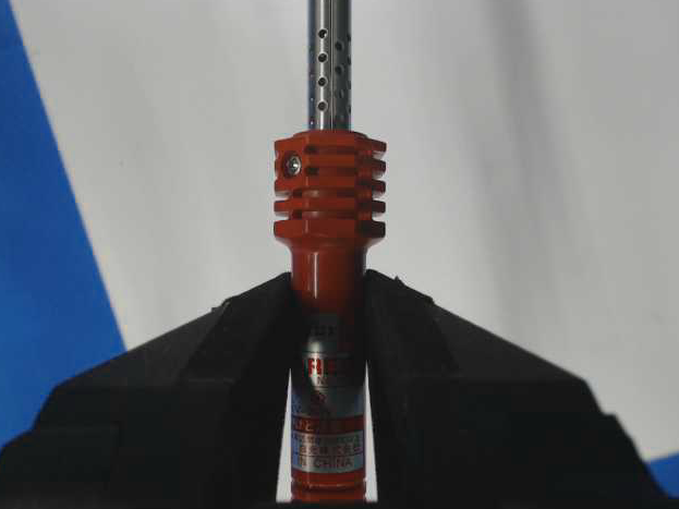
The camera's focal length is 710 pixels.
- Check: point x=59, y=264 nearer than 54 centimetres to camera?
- Yes
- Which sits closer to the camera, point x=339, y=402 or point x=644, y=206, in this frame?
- Point x=339, y=402
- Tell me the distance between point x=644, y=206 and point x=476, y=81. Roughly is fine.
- 7 centimetres
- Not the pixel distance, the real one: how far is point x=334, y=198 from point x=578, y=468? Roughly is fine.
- 8 centimetres
